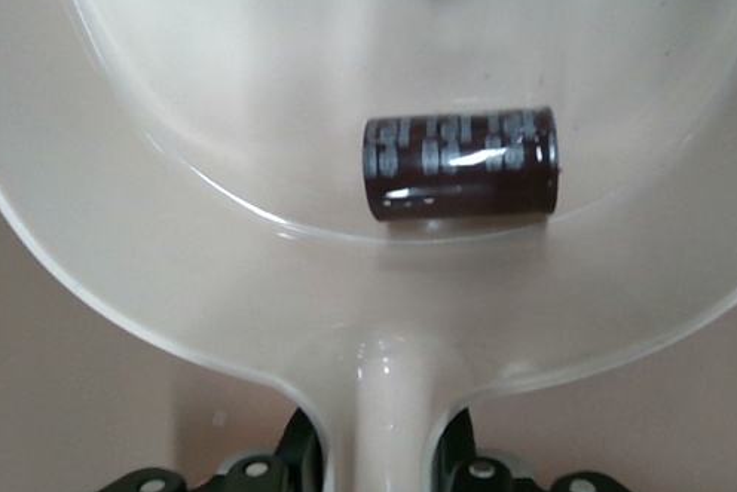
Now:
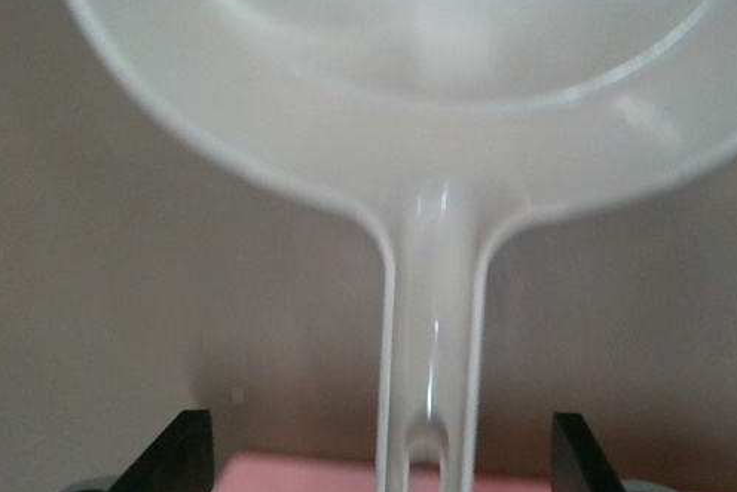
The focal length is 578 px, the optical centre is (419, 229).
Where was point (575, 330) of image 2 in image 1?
[565, 404]
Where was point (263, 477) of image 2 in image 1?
out of view
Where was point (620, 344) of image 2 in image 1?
[605, 423]
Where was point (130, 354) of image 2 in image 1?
[115, 367]
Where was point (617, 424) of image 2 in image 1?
out of view
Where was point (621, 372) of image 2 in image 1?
[602, 451]
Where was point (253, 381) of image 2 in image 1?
[237, 412]
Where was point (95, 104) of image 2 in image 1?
hidden
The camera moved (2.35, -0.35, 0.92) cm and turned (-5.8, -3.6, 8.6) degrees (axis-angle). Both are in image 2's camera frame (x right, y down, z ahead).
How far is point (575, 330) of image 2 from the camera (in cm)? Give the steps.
Match in image 1: (565, 404)
Lens distortion: small
Corrected for the turn = (565, 404) rotated by (5.8, 3.6, -8.6) degrees = (621, 319)
Shift in x = 621 − 575 = 46 px
Pixels from centre = 621 − 419 = 202 px
Depth = (focal length × move right − pixels from centre × move ahead) / shift = (578 × 2.35 − 202 × 0.92) / 46 = (1358.3 − 185.84) / 46 = 1172.46 / 46 = 25.5 cm
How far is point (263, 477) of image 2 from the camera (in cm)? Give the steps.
Match in image 1: out of view, so can't triangulate
Depth by eye ≈ 29.8 cm
